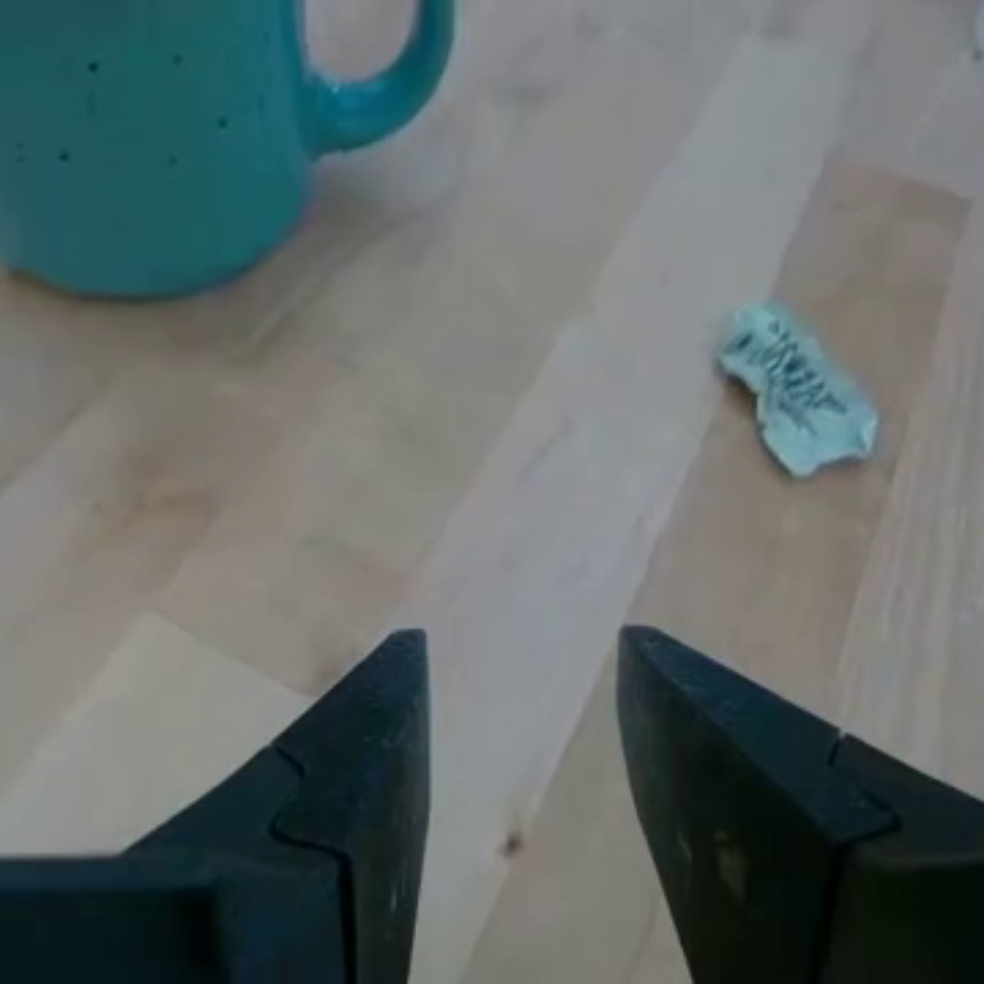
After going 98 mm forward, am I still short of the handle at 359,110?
yes
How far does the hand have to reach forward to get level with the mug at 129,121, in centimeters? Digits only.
10.9
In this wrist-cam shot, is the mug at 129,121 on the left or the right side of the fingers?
left
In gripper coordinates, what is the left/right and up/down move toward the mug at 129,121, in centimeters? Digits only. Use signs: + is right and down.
-7.6, -6.7
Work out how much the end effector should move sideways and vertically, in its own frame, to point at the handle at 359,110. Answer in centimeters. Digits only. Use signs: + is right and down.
-3.2, -7.4
